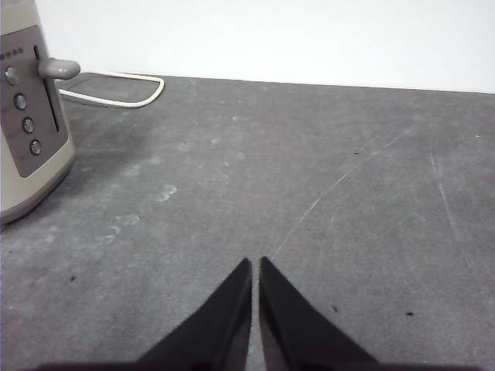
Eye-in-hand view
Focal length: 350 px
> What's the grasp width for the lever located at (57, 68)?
1.8 centimetres.
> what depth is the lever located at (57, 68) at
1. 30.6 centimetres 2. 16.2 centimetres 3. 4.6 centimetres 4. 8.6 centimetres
1.
